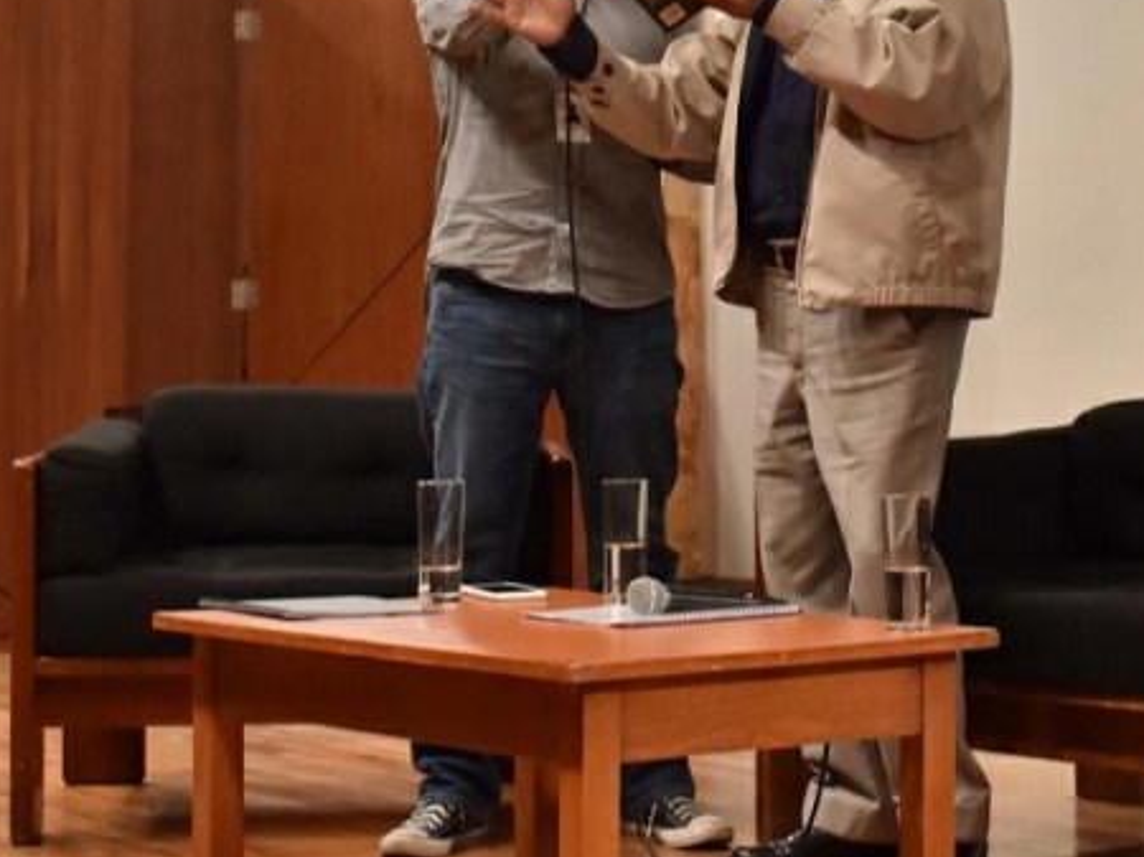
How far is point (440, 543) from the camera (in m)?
3.81
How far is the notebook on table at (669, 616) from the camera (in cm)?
360.9
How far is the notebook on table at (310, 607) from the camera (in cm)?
372.9
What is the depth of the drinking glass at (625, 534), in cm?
368.0
